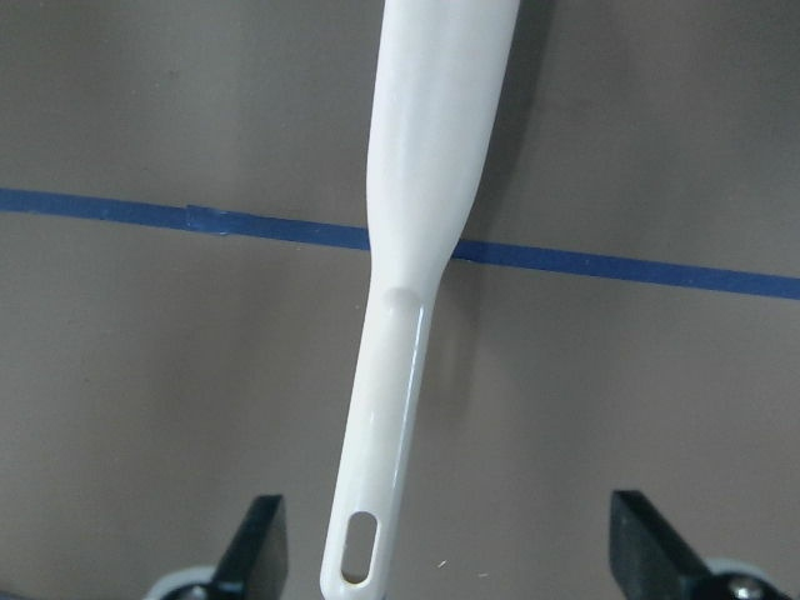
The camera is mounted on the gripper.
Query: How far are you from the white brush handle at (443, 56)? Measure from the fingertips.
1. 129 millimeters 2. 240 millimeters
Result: 1
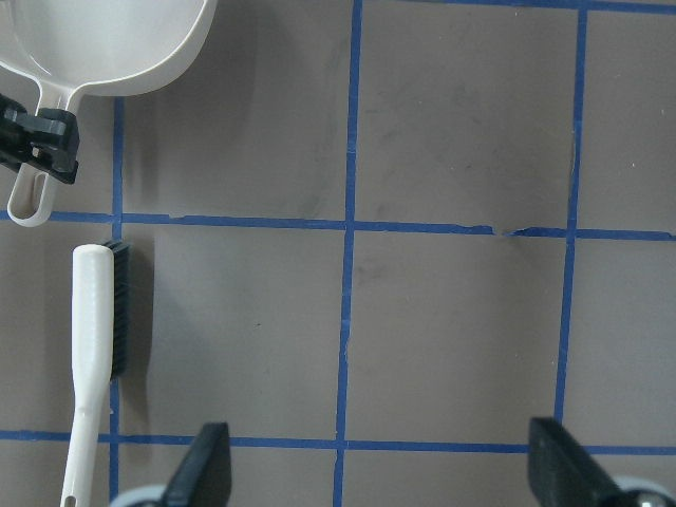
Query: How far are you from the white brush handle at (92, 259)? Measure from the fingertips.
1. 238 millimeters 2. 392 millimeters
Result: 2
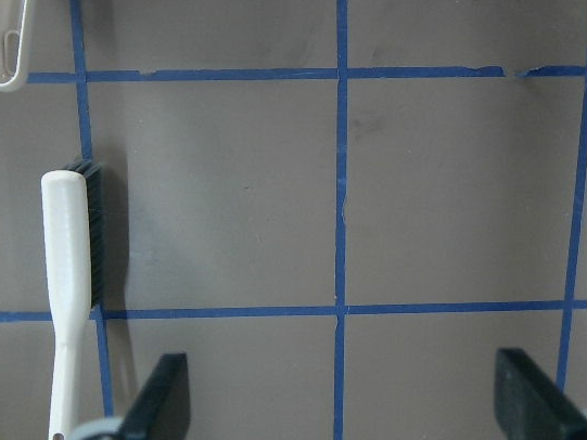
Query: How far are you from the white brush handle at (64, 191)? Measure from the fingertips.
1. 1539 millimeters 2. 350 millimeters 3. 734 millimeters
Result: 2
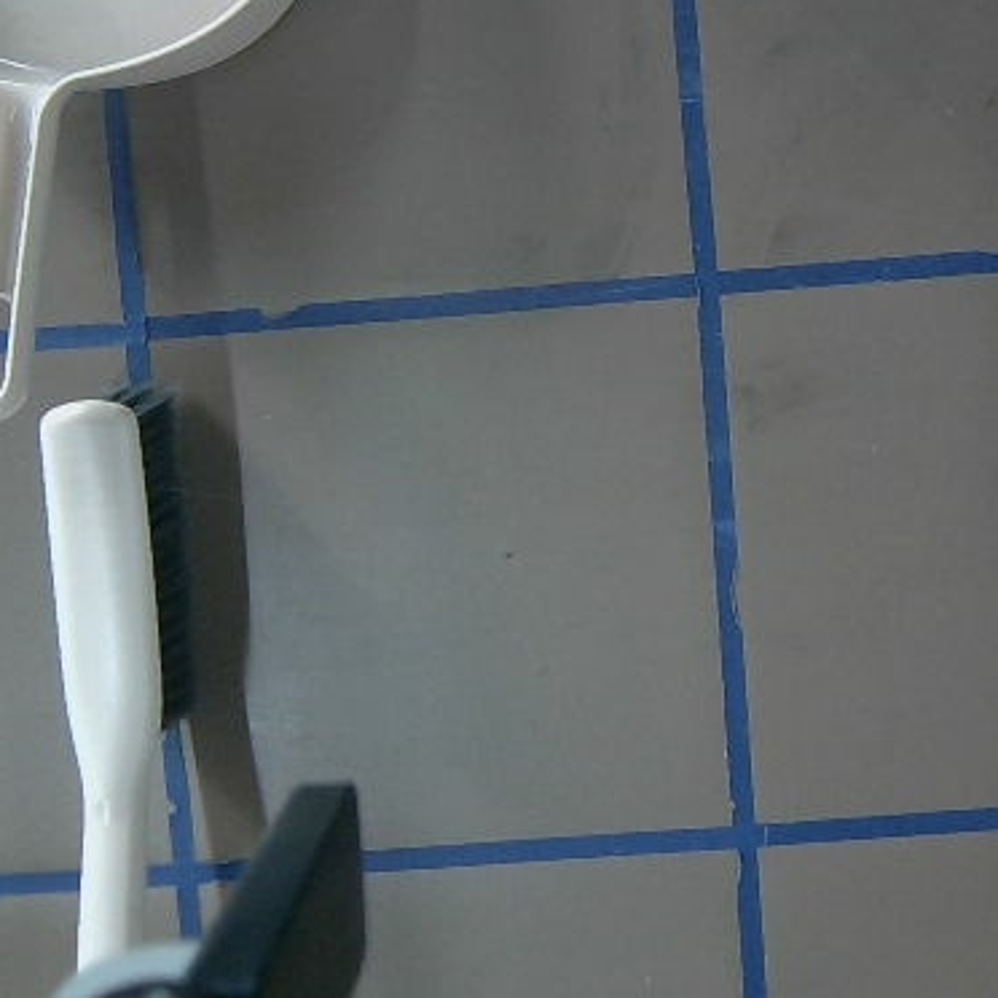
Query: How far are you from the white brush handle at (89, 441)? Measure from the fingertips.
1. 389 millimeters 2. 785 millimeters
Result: 1
